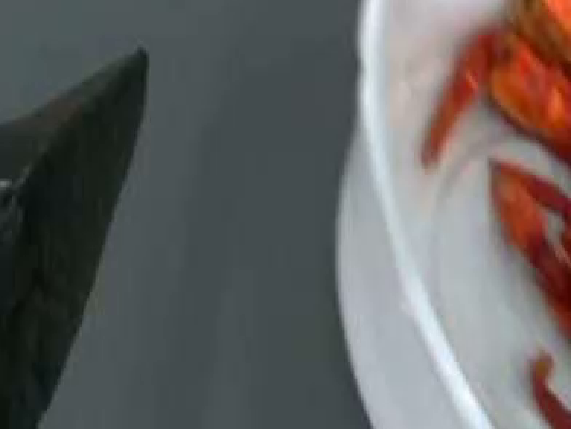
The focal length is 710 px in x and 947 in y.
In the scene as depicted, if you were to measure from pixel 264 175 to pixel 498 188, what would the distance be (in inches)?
3.81

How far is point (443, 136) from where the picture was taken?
29.0 centimetres

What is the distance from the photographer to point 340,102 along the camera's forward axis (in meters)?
0.300

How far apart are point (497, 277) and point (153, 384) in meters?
0.137

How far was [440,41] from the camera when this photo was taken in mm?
295

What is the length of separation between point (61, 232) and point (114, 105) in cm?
2.1

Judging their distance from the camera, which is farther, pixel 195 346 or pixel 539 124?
pixel 539 124

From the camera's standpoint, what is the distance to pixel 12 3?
277 mm

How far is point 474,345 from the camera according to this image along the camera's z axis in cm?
27.2

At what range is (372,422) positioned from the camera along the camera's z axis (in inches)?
9.79

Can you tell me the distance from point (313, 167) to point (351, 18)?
6.6 centimetres

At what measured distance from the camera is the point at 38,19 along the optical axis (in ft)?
0.910

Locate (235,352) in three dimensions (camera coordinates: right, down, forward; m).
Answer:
(-0.016, 0.034, 0.250)

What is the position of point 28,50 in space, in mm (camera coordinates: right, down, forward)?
(-95, -47, 271)

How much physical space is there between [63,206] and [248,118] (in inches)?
7.32

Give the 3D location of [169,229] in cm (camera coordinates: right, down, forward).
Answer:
(-4.0, 0.3, 26.0)

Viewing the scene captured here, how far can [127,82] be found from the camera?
12.3 cm

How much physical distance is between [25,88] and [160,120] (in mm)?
49

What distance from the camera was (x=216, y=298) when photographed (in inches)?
10.02
